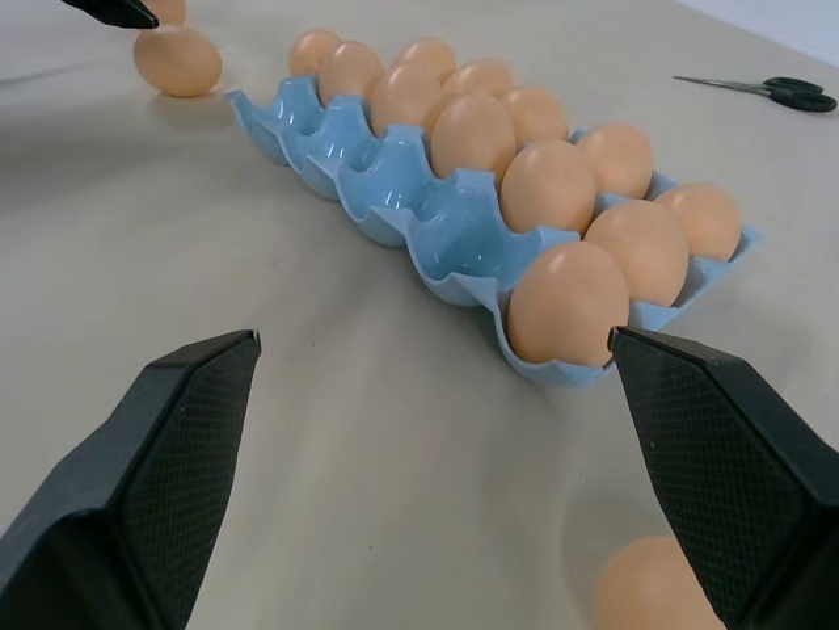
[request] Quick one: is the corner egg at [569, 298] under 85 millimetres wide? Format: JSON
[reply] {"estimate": true}
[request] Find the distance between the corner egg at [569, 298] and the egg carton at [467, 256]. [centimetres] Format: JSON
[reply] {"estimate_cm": 6.5}
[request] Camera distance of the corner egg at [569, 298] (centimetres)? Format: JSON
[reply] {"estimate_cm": 16.8}
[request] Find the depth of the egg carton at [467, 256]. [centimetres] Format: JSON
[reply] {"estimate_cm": 22.4}
